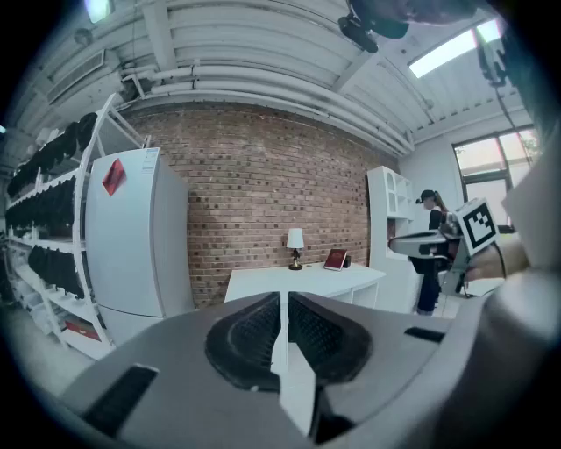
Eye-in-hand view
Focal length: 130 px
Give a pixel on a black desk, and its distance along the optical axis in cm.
I can't answer that: there isn't a black desk in the photo.
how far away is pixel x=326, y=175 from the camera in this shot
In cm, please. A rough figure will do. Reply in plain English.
Maybe 147 centimeters.
